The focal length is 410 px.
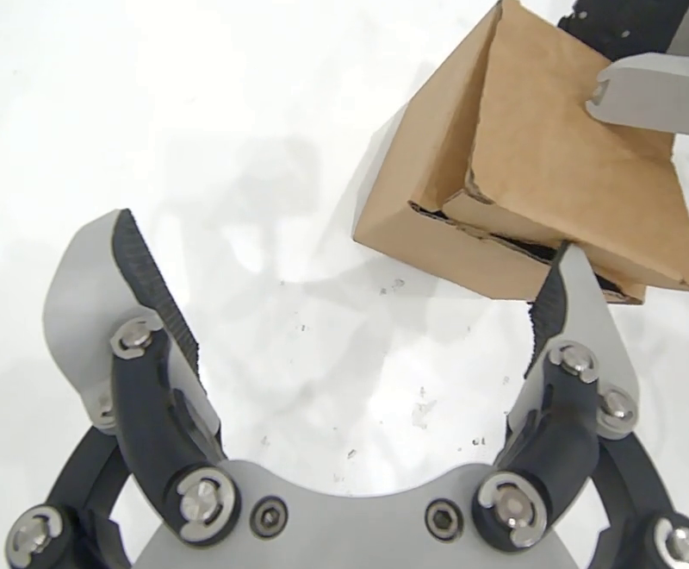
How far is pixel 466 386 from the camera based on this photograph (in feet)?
0.706

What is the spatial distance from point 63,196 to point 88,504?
0.143m

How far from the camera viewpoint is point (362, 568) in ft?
0.194

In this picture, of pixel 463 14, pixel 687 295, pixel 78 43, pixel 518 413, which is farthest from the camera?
pixel 687 295

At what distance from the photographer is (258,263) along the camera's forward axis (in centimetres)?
19.1

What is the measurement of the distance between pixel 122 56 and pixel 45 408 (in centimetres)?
15.6

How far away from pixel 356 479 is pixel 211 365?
87mm

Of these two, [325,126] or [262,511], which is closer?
[262,511]

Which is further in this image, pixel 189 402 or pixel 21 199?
pixel 21 199

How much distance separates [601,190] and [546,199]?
1.9 cm

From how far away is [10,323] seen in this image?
0.173m

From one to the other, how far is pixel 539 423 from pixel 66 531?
81 millimetres

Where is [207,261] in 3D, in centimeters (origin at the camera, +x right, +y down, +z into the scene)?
(-6.2, -1.0, 18.7)

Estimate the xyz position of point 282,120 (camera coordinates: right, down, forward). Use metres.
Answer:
(-0.030, -0.078, 0.189)

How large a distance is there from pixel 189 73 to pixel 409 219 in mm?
128

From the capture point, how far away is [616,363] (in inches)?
3.38

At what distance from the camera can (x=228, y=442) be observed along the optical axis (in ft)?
0.636

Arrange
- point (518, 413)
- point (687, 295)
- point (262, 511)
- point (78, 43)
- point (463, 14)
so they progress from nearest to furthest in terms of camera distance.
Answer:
point (262, 511), point (518, 413), point (78, 43), point (463, 14), point (687, 295)

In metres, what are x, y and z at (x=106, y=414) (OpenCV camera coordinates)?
(-0.045, 0.024, 0.081)

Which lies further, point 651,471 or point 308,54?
point 308,54

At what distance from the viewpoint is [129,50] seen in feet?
0.570

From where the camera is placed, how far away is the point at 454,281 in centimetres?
20.0

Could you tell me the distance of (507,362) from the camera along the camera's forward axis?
219 mm
